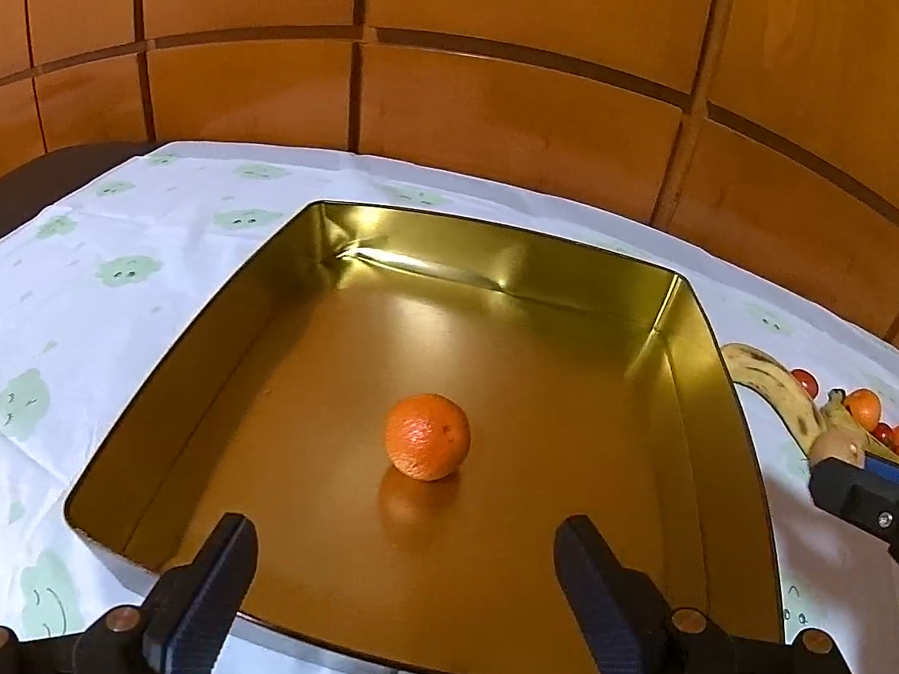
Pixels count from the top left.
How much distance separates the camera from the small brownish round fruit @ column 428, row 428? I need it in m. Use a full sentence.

The small brownish round fruit @ column 428, row 428 sits 0.21m from the camera.

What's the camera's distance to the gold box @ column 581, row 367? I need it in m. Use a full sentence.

The gold box @ column 581, row 367 is at a depth of 0.30m.

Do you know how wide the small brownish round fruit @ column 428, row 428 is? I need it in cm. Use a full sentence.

The real width of the small brownish round fruit @ column 428, row 428 is roughly 4cm.

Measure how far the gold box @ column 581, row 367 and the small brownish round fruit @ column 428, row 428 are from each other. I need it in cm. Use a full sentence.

In the real scene, the gold box @ column 581, row 367 and the small brownish round fruit @ column 428, row 428 are separated by 14cm, point to point.

